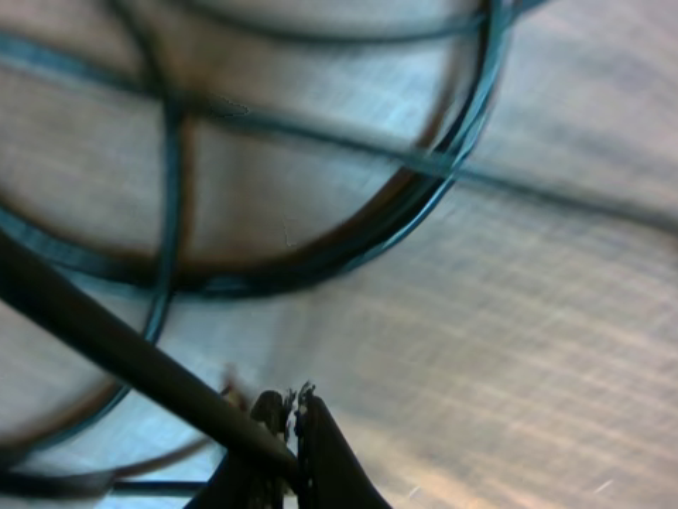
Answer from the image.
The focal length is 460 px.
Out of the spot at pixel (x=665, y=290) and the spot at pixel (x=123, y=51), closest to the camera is the spot at pixel (x=123, y=51).
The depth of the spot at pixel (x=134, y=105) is 107 mm.
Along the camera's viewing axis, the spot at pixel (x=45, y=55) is 101 mm out.
